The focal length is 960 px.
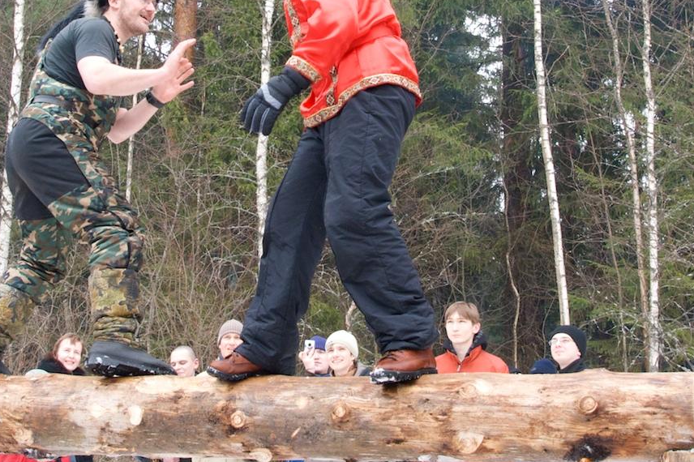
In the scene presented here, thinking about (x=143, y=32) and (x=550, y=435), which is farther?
(x=143, y=32)

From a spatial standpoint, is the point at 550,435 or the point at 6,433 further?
the point at 6,433

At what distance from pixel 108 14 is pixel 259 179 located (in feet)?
30.2

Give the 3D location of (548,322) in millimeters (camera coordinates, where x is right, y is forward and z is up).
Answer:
(3917, 18935, -1771)

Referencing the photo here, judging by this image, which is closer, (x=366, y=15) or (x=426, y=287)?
(x=366, y=15)

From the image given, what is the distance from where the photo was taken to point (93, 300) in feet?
14.1

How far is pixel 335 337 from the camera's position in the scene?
7.30m

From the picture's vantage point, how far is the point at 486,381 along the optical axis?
3857mm

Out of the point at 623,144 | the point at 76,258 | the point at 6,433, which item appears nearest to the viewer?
the point at 6,433

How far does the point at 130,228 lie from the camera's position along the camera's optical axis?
14.6ft

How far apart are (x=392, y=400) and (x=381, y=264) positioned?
57cm

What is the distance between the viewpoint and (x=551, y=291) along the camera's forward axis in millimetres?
17809

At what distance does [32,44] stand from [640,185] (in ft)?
35.1

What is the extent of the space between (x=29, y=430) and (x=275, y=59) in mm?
12182

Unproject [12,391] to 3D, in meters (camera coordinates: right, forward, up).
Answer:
(-1.60, 4.54, -0.77)

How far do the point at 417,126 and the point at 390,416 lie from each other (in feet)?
41.7

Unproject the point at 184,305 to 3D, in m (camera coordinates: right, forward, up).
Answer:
(-2.09, 12.26, -0.95)

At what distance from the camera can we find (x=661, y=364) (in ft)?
47.5

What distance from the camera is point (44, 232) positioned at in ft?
15.1

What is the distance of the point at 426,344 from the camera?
387 cm

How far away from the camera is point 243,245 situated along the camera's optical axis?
15538mm

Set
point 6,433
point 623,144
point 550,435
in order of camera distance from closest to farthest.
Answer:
point 550,435, point 6,433, point 623,144

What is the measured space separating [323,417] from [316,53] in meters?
1.49
